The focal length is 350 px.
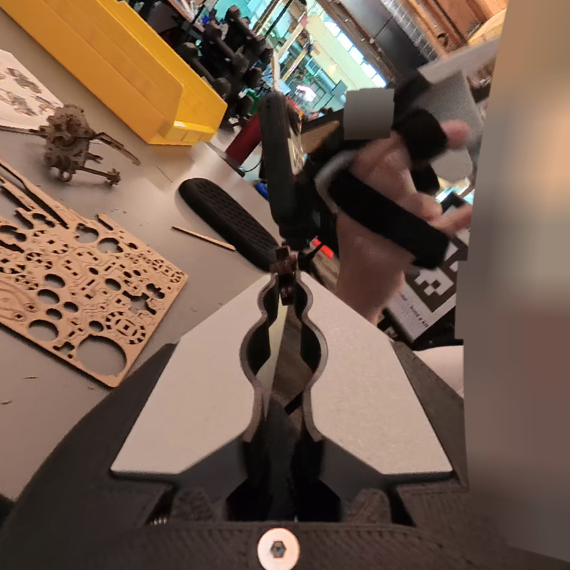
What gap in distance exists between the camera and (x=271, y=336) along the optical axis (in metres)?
0.406

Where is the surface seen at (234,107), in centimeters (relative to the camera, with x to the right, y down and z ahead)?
(-18.5, -65.1, 135.2)

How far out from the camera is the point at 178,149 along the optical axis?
2.099 feet

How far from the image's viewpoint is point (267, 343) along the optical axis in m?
0.106

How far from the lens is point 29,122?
35.7cm

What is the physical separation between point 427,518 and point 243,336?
6.0 cm

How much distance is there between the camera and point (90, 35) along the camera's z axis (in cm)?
50.2

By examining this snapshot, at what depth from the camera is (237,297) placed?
11.6cm

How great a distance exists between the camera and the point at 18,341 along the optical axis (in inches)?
7.70

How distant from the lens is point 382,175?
240 millimetres

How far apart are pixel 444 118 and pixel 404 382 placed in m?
0.214

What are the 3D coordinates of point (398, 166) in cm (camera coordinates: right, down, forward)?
(7.5, -7.7, 23.5)

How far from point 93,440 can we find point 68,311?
194mm

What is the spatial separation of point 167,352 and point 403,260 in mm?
191

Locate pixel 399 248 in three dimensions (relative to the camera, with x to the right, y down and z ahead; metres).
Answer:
(0.079, -0.023, 0.240)

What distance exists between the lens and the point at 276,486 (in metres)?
0.240
